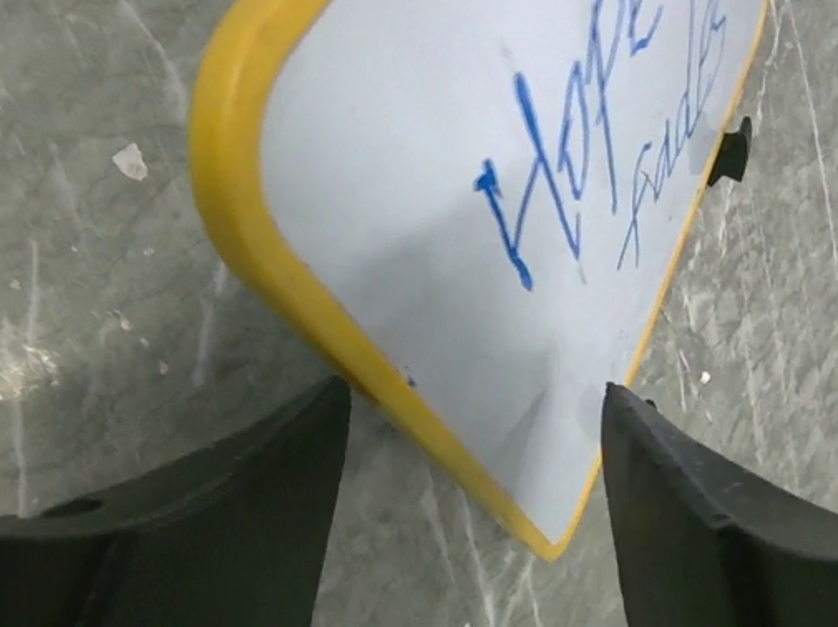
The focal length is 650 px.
the whiteboard seen at (405,133) left/right from fingers: 0.8cm to the left.
